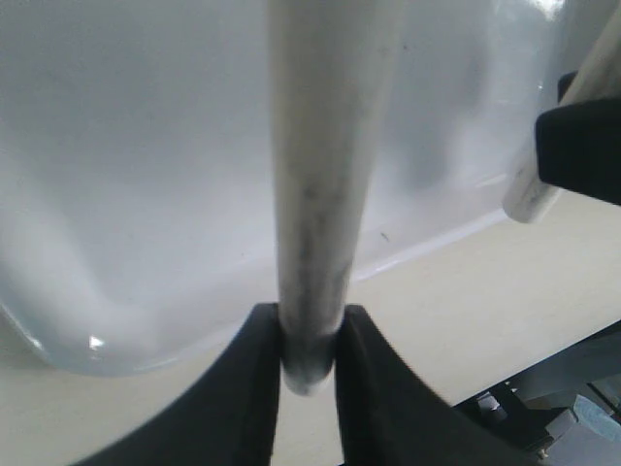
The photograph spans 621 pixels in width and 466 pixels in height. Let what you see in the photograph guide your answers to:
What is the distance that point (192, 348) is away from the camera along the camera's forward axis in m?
0.17

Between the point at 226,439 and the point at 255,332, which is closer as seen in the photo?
the point at 226,439

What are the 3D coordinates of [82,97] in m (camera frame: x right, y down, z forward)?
(-0.048, -0.024, 0.103)

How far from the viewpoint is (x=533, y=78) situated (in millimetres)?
162

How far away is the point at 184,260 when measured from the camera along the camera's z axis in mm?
141

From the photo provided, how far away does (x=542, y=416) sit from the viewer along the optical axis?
49.5cm

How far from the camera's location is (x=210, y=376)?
82 millimetres

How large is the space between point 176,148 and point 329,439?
207 mm

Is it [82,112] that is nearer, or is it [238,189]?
[82,112]

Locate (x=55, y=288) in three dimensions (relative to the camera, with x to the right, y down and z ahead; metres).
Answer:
(-0.066, 0.020, 0.126)

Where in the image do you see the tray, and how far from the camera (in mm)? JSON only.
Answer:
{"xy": [126, 147], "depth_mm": 113}

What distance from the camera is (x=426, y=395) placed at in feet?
0.26

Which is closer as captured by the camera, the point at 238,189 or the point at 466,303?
the point at 238,189

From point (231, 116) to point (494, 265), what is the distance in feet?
0.53

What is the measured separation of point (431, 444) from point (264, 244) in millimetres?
95

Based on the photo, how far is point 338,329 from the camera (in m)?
0.10

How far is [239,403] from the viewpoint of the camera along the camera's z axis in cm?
7.4

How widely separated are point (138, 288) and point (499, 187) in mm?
139
